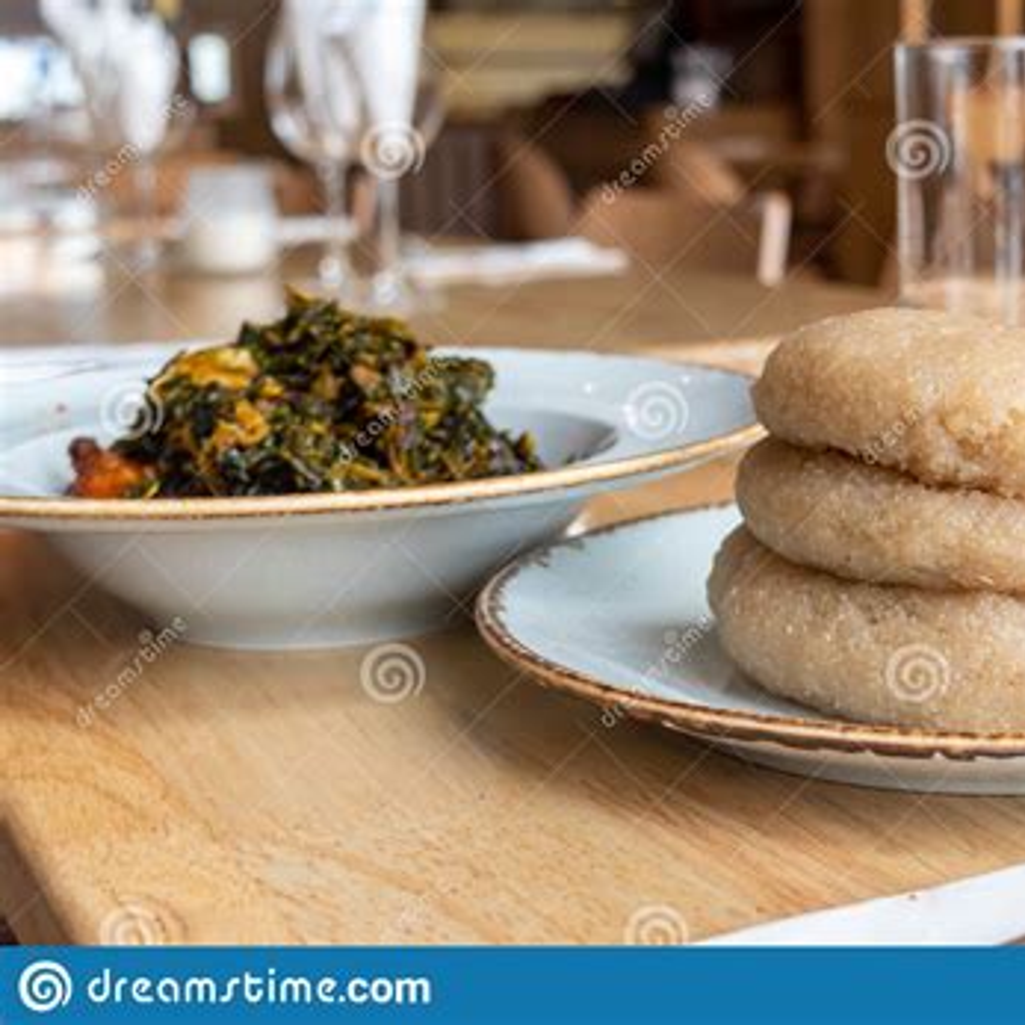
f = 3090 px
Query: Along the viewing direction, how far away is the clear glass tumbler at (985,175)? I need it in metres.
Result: Somewhere near 1.251m.
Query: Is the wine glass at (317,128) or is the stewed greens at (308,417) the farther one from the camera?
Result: The wine glass lies farther out.
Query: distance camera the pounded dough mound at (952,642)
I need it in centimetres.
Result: It's about 79.6cm away.
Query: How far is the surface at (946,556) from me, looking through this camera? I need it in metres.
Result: 0.799m, roughly.
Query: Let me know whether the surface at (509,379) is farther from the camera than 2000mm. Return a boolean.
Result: False
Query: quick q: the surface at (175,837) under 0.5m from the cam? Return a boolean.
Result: False
